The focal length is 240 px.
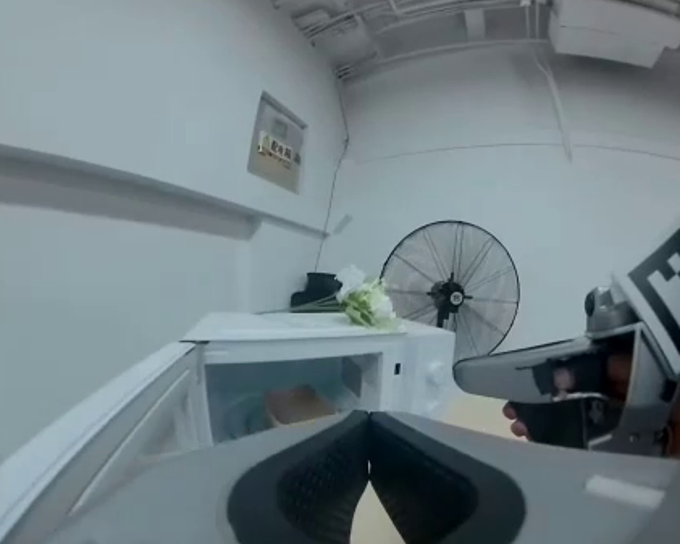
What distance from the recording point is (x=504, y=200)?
144.1cm

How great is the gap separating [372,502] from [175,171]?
4.282 feet

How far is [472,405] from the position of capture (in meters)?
0.58

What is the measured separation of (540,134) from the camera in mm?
1305

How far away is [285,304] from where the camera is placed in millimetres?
1693

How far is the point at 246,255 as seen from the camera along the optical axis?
1.48 meters

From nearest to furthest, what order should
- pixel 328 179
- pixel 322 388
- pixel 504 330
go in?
1. pixel 322 388
2. pixel 504 330
3. pixel 328 179

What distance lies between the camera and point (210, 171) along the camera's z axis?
111.1 centimetres

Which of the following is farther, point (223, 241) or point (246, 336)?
point (223, 241)

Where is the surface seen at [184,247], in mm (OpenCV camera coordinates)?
(-790, -132, 1159)

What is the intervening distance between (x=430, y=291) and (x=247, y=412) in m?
1.04

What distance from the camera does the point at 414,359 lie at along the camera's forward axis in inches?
15.67

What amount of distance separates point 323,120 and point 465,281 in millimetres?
1678

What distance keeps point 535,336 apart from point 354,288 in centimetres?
156.4

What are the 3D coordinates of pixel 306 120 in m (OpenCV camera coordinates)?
(-0.266, -1.128, 1.686)

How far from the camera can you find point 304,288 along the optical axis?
1837 millimetres

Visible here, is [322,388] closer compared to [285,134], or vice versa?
[322,388]

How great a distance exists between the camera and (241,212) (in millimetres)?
1417

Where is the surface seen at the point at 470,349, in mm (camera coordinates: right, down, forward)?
(710, 419, 1174)

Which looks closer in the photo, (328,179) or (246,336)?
(246,336)

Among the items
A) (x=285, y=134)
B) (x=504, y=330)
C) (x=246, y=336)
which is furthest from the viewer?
(x=285, y=134)

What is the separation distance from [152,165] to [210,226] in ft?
1.51

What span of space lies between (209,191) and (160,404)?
116.9 cm
